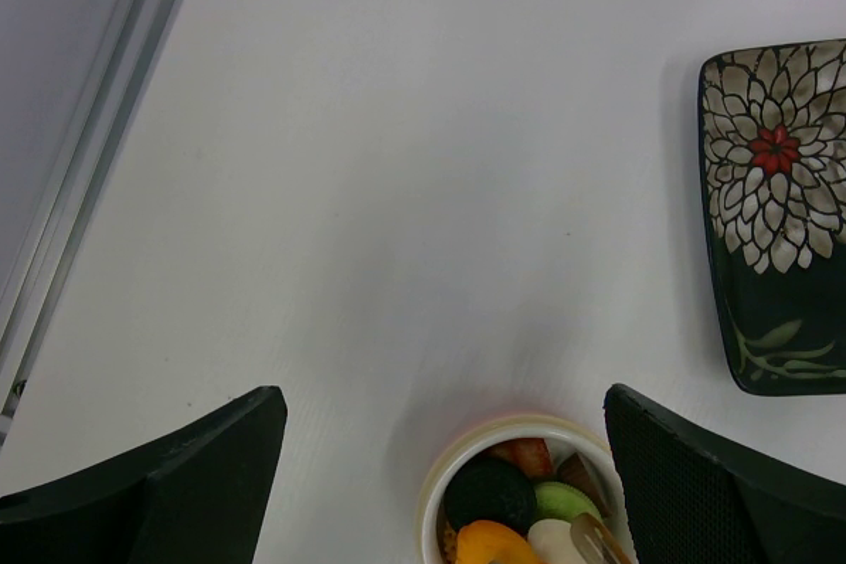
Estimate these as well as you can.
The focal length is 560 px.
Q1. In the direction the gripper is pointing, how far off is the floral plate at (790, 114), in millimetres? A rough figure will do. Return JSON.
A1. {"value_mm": 217}

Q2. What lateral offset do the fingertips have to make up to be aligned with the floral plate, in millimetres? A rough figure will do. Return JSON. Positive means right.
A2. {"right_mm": 200}

